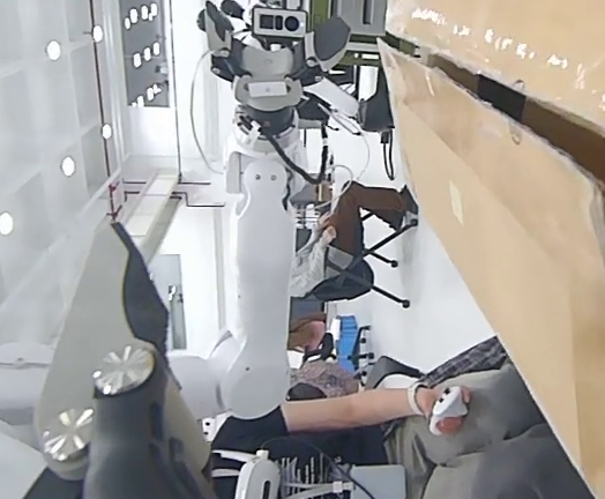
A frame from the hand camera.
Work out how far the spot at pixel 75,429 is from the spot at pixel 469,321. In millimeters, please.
roughly 2538 mm
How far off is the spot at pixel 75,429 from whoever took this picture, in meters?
roughly 0.091 m
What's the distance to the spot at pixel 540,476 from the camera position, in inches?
roughly 34.3 in
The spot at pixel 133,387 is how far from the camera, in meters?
roughly 0.090 m
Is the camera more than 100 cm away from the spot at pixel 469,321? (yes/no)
yes
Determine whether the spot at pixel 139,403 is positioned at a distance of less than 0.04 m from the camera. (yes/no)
no
